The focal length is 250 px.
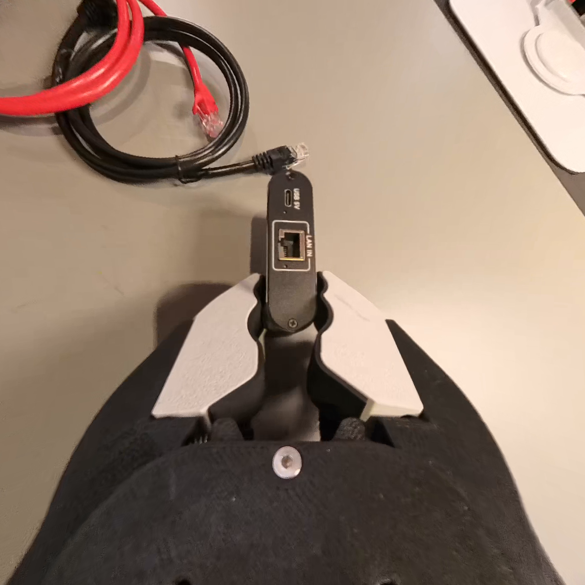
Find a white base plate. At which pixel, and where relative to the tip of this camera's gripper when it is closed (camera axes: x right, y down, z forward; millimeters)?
[522,79], offset (225, -199, 95)

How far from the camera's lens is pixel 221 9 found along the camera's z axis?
198 millimetres

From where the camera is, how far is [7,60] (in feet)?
0.517

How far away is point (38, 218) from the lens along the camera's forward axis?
0.462 feet

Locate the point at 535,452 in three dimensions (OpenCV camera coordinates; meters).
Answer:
(0.162, 0.106, 0.163)

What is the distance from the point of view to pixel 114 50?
14.8 centimetres

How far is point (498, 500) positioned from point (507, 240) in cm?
21.8

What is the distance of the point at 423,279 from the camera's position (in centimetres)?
17.7

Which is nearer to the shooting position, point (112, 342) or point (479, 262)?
point (112, 342)

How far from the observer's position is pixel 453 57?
234 millimetres

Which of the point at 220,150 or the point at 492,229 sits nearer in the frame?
the point at 220,150

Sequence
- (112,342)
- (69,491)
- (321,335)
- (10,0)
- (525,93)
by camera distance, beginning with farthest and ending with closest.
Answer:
(525,93) > (10,0) > (112,342) > (321,335) > (69,491)

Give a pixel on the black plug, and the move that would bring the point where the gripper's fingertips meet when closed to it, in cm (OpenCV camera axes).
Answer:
[285,156], offset (-0.4, -8.0, 1.7)

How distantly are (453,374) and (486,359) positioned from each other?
0.030 metres

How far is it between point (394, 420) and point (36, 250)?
0.193 meters

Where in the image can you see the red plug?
[207,114]

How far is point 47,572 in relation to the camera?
0.040 m

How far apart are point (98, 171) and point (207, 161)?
2.62 inches

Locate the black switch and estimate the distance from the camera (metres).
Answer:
(291, 196), 0.116 metres

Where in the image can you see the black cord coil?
(228, 79)

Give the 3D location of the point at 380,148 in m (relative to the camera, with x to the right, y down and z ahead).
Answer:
(0.070, -0.115, 0.196)

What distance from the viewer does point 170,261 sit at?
0.489ft
